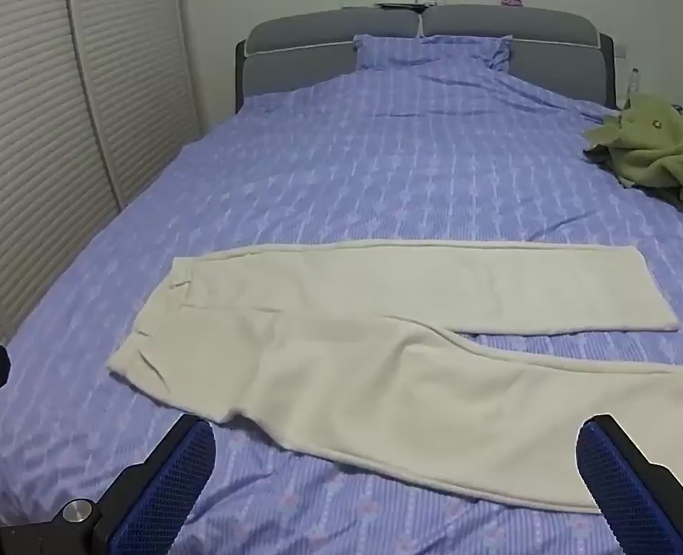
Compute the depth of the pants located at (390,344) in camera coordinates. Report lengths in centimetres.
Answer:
It's about 58.3 cm away.
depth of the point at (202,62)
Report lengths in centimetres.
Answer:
231.4 cm.
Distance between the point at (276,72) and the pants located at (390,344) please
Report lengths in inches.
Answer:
Around 70.6 in, point to point.
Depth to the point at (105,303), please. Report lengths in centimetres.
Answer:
Depth: 80.1 cm.
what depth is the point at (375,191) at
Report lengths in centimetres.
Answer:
It's about 100.2 cm away.
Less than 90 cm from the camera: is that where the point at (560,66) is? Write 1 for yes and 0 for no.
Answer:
0
